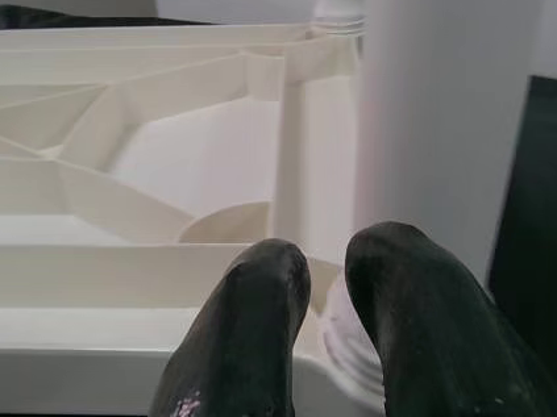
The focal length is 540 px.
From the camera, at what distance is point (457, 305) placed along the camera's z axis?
0.224ft

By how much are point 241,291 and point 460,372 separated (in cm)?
3.0

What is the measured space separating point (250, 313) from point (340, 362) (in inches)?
2.72

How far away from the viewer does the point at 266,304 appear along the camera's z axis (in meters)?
0.071

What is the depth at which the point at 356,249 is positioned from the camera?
0.310 ft

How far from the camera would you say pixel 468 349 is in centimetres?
6.2

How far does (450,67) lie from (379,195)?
1.23 inches

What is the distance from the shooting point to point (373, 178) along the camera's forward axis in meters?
0.118

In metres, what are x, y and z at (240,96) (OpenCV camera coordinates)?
(-0.024, -0.071, 0.335)

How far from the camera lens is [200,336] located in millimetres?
69

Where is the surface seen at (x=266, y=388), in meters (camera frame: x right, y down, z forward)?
(-0.001, 0.020, 0.060)

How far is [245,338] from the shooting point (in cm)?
6.6

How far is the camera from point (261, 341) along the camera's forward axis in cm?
6.5

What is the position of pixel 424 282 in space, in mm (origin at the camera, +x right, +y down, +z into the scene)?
(20, 10, 73)

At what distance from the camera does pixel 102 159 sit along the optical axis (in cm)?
25.8
